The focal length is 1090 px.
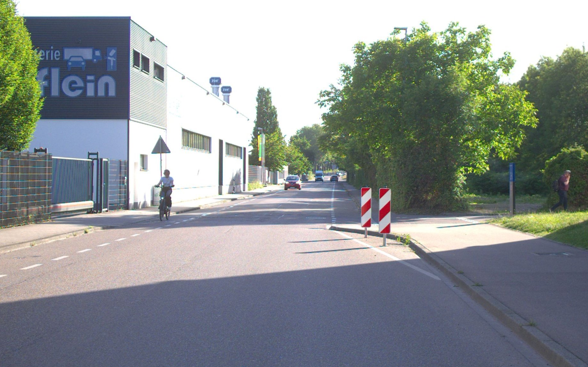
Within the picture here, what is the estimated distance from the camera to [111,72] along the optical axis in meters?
46.7

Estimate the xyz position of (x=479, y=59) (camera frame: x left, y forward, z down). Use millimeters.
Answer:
(-8235, 48526, -5460)

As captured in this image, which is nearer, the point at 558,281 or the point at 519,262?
the point at 558,281

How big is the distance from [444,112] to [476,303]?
108 feet

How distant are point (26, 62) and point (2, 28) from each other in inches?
60.3

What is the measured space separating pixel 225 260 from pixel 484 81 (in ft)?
115

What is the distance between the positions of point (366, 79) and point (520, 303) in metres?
36.9

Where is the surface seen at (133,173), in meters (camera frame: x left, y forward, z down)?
(6.87, 46.62, -0.40)

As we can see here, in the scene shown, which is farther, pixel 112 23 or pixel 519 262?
pixel 112 23

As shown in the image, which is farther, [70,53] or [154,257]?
[70,53]

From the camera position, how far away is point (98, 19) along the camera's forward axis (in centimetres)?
4669

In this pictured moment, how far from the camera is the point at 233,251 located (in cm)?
2177

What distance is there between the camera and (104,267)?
18.0m

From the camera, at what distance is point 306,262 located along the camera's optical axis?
1968 cm

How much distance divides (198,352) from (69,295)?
4922mm

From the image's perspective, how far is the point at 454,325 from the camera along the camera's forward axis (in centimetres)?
1158

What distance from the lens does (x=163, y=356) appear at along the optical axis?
9.35 metres

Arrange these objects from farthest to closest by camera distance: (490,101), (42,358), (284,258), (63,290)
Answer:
(490,101), (284,258), (63,290), (42,358)

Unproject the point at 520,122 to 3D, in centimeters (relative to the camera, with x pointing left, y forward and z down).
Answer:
(-1027, 4962, -274)

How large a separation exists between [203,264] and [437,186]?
1129 inches

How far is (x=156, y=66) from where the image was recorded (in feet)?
169

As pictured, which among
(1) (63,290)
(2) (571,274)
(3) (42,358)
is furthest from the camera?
(2) (571,274)

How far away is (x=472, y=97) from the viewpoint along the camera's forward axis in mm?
47324
